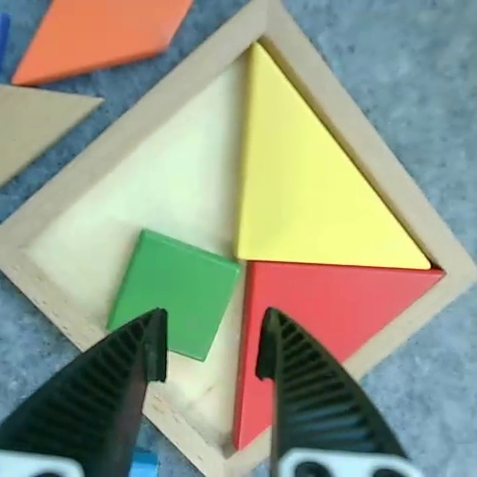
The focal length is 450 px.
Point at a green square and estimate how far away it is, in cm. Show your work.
Location: (177, 292)
Edges: (123, 278), (223, 315)
Size in the image = sqrt((223 - 123)^2 + (315 - 278)^2) = 107 px
True size ≈ 3.5 cm
Distance = focal length * true size / size in the image = 450 * 3.5 / 107 = 14.7 cm
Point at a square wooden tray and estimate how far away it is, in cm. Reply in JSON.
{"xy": [128, 142], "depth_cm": 14.0}
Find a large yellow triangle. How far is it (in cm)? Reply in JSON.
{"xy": [305, 190], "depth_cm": 14.6}
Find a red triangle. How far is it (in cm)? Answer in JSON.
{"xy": [315, 318], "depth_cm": 15.2}
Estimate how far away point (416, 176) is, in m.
0.156
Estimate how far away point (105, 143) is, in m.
0.138
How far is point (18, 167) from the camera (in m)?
0.136
